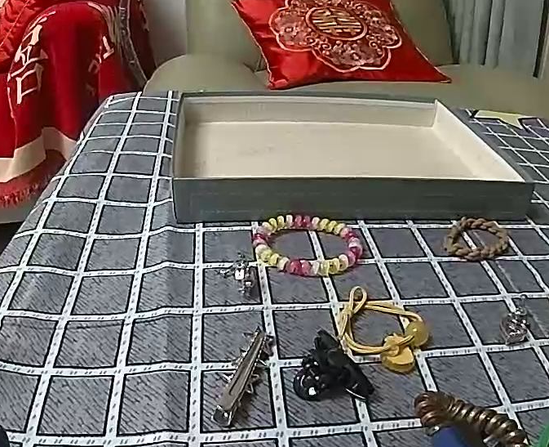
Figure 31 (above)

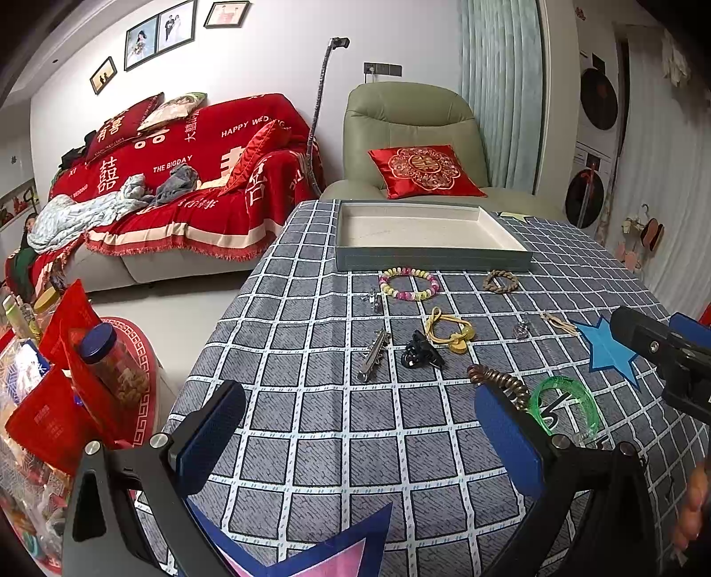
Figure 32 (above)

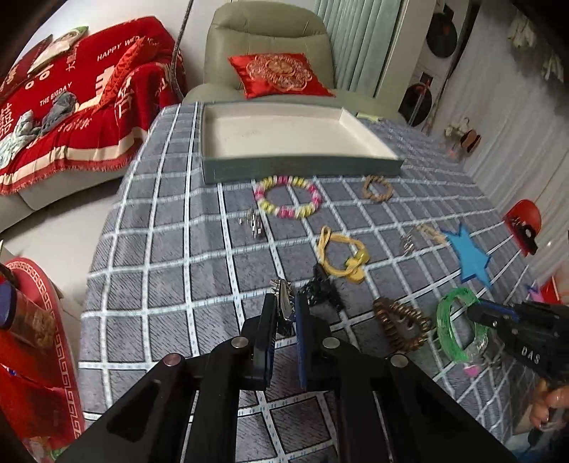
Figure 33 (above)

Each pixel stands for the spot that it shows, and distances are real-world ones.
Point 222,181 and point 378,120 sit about 52cm from each other.
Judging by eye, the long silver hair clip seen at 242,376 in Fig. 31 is 23cm from the camera.
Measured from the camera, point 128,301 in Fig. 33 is 14cm away.
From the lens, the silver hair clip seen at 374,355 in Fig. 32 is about 24cm away.
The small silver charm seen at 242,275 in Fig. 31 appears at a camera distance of 31cm.
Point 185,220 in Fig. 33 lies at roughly 20cm from the camera.
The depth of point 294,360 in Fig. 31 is 25cm.
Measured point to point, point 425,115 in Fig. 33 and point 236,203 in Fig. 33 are 234cm apart.
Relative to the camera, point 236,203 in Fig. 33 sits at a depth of 22cm.
